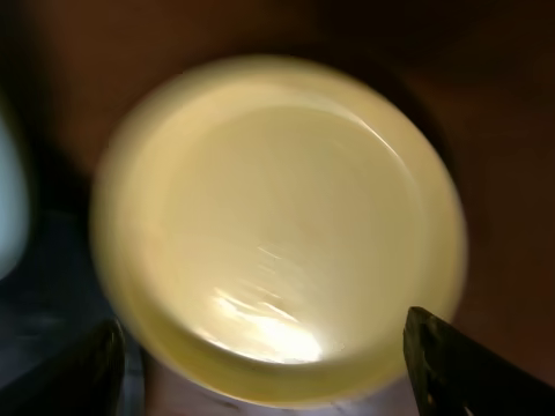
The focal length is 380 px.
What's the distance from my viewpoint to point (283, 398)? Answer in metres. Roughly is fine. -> Maybe 0.23 m.
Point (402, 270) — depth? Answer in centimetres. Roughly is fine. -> Somewhere near 21 cm.
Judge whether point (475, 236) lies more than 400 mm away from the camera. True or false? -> false
